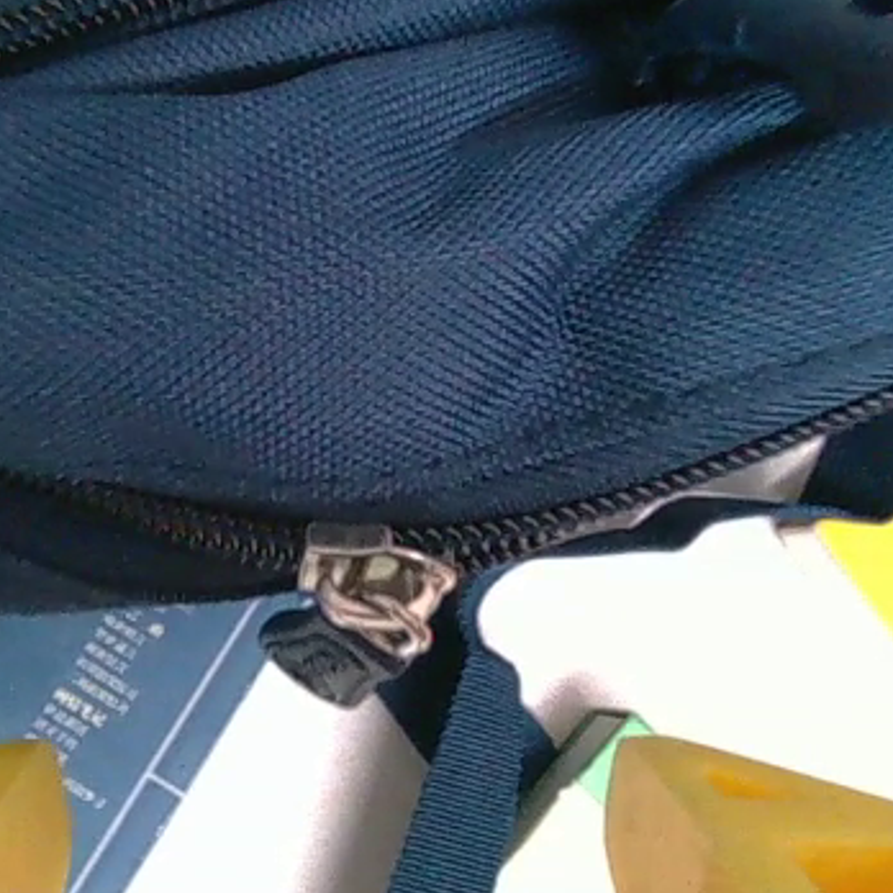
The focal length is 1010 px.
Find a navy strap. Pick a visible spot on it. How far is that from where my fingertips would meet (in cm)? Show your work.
Where the fingertips would meet: at (336, 789), depth: about 9.4 cm
Navy strap: at (447, 853), depth: about 19.6 cm
Forward = object depth - fingertip depth = 19.6 - 9.4 = 10.2 cm
Right of the fingertips: about 2.3 cm
Down from the fingertips: about 5.1 cm
Straight-line distance = sqrt(forward^2 + right^2 + down^2) = sqrt(10.2^2 + 2.3^2 + 5.1^2) = 11.6 cm
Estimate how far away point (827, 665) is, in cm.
23.9
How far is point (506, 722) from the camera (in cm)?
20.8
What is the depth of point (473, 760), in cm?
20.3
